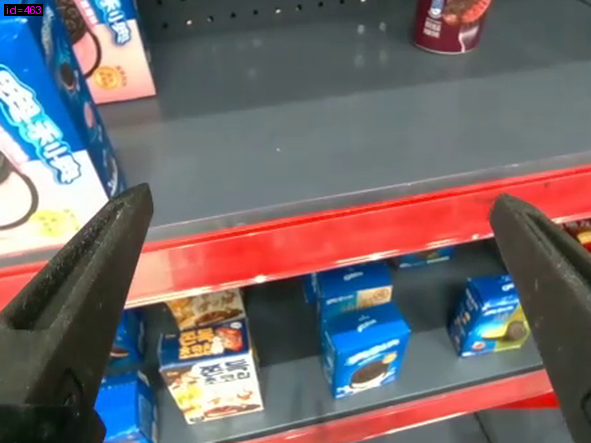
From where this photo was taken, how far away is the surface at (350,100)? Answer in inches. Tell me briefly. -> Maybe 14 inches.
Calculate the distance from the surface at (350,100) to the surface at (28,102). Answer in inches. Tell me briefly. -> Roughly 9 inches.
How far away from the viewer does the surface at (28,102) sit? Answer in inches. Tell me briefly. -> The depth is 8 inches.
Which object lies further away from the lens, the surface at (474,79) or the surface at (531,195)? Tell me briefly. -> The surface at (474,79) is further away.
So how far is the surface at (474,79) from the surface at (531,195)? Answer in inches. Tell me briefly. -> I'd say 5 inches.
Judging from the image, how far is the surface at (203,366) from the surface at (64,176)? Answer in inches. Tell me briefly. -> roughly 12 inches
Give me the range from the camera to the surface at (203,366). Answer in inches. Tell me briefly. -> Estimated at 19 inches.
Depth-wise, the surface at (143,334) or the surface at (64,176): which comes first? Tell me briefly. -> The surface at (64,176) is nearer.
